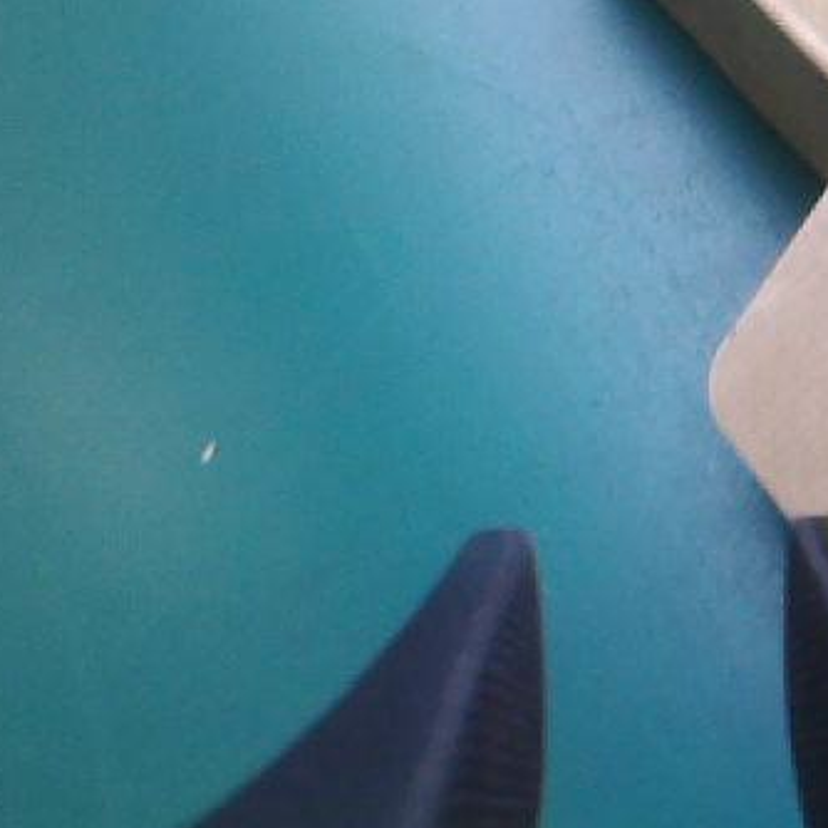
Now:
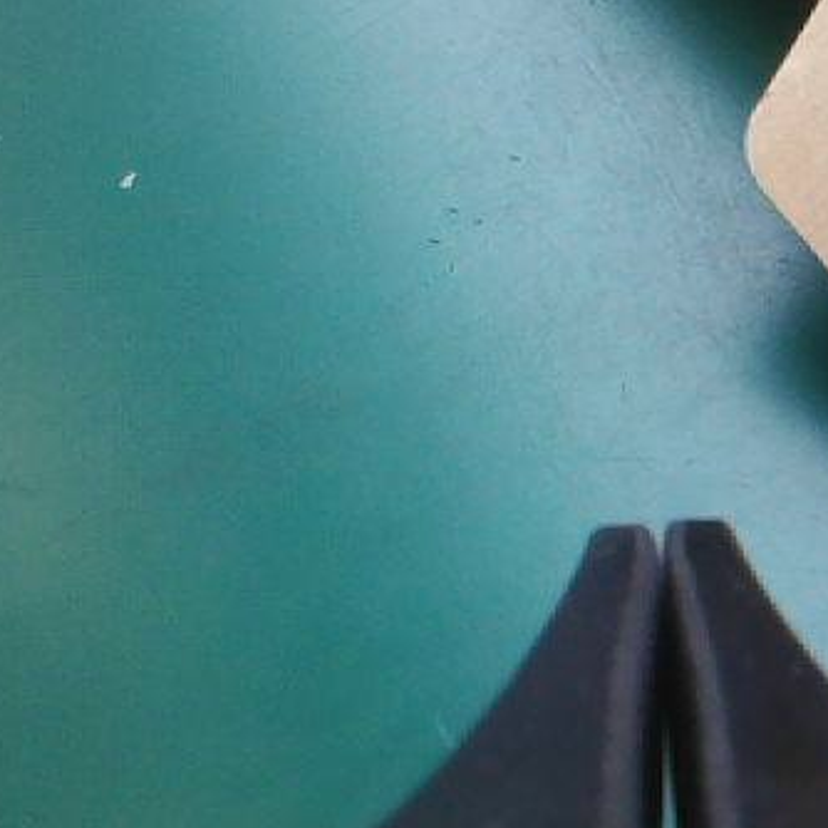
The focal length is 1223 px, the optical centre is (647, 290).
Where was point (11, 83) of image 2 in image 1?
[82, 357]
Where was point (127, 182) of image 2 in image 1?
[207, 455]
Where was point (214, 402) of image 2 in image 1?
[319, 704]
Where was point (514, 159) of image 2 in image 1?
[590, 414]
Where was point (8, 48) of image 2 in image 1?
[75, 318]
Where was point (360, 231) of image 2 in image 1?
[443, 505]
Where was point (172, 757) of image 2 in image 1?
out of view
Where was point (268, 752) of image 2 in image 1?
out of view
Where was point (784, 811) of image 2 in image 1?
on the gripper
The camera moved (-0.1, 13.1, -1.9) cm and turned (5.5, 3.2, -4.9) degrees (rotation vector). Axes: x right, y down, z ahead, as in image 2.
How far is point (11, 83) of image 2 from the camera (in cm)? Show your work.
In image 1: (82, 357)
Lens distortion: small
Without the rotation = (82, 357) rotated by (-5.5, -3.2, 4.9) degrees = (-17, 426)
Parallax in y = 426 - 83 = 343 px
Pixels from centre = 426 - 290 = 136 px
Depth = (focal length * move down - pixels from centre * move ahead) / parallax = (1223 * 13.1 - 136 * (-1.9)) / 343 = (16021.3 - (-258.4)) / 343 = 16279.7 / 343 = 47.5 cm
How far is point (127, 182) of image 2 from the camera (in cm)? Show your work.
In image 1: (207, 455)
Lens distortion: small
Without the rotation = (207, 455) rotated by (-5.5, -3.2, 4.9) degrees = (102, 538)
Parallax in y = 538 - 182 = 356 px
Pixels from centre = 538 - 290 = 248 px
Depth = (focal length * move down - pixels from centre * move ahead) / parallax = (1223 * 13.1 - 248 * (-1.9)) / 356 = (16021.3 - (-471.2)) / 356 = 16492.5 / 356 = 46.3 cm
